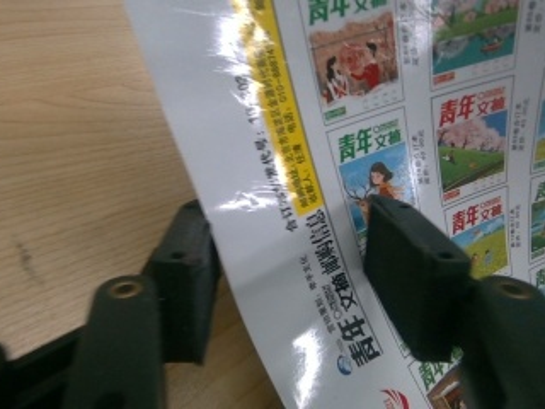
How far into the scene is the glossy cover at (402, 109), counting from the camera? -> Roughly 0.117 meters.
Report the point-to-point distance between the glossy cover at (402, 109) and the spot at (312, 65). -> 0.033 meters
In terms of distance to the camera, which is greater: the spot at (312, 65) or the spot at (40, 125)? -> The spot at (40, 125) is more distant.
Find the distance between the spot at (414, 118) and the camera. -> The depth is 0.120 meters.
